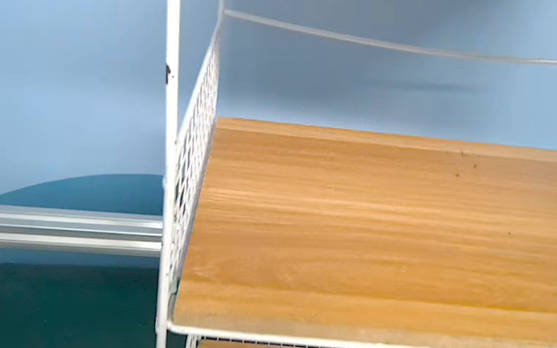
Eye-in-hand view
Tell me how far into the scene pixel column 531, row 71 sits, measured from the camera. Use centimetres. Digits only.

47.9

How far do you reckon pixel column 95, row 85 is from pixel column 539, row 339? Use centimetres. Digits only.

39.6

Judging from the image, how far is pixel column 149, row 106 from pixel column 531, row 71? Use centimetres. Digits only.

37.4

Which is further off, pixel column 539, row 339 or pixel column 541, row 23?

pixel column 541, row 23

